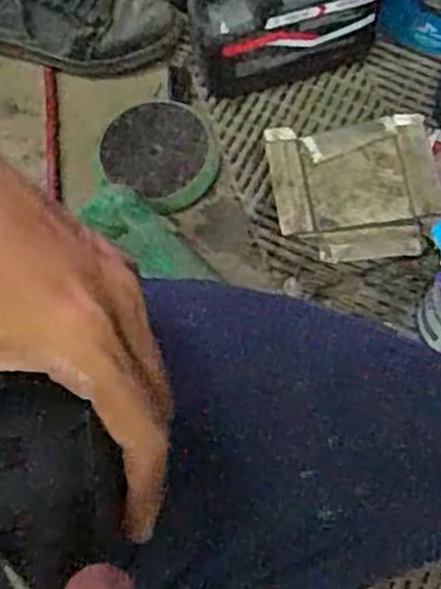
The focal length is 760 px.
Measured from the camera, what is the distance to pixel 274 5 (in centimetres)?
78.1

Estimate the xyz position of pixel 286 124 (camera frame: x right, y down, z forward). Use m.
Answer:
(0.077, -0.197, 0.886)

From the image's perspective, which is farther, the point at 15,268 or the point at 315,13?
the point at 315,13

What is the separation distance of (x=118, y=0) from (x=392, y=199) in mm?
392

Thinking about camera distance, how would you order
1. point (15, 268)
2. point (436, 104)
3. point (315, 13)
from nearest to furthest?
point (15, 268)
point (315, 13)
point (436, 104)

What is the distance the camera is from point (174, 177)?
2.841ft

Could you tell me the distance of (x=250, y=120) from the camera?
2.939 feet

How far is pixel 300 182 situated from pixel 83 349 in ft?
2.066

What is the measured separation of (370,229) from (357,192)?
0.151 feet

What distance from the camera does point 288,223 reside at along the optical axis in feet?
2.753

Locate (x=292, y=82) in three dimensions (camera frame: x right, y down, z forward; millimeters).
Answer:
(86, -251, 905)

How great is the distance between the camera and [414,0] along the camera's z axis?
85.5 centimetres

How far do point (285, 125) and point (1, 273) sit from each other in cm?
67.2

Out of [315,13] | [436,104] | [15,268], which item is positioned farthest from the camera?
[436,104]

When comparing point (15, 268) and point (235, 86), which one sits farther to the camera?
point (235, 86)

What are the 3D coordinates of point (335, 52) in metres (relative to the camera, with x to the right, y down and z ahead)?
(0.132, -0.277, 0.873)

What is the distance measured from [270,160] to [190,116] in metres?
0.107

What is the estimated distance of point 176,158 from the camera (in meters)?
0.873

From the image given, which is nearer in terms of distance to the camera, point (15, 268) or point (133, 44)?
point (15, 268)

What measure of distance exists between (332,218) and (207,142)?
0.171 metres

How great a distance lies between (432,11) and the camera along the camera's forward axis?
2.813 feet

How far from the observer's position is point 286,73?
0.883 meters

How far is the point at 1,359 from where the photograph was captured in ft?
0.855
